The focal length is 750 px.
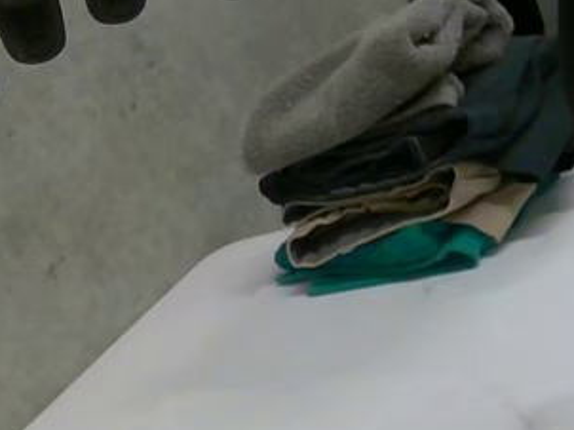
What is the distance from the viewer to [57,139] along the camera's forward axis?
2.691 feet

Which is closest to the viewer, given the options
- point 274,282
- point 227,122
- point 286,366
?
point 286,366

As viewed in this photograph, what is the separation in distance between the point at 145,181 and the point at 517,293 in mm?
529

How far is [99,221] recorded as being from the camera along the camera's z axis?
0.841 metres

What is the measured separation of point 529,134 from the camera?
0.573 metres

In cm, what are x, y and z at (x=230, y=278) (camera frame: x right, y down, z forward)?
(-6.3, 7.2, 82.7)

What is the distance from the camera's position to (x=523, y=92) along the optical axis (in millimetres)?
600

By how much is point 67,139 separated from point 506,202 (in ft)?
1.596

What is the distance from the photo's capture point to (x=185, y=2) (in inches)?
41.67

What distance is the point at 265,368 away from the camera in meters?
0.582

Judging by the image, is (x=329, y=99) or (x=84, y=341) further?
(x=84, y=341)

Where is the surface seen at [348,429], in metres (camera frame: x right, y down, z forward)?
(0.038, 0.132, 0.452)

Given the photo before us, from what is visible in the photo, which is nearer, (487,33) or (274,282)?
(487,33)

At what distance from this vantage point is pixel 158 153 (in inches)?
37.27

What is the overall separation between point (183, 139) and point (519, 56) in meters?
0.489

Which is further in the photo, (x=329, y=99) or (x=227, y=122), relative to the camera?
(x=227, y=122)

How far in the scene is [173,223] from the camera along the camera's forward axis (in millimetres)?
941

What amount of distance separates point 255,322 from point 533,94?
0.302 m

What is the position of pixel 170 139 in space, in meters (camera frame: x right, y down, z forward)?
(-0.151, -0.096, 0.969)

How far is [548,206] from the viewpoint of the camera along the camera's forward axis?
625 millimetres

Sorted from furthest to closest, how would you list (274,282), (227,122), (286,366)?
(227,122)
(274,282)
(286,366)

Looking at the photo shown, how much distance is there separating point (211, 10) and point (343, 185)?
0.575 m

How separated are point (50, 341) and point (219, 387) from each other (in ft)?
0.827
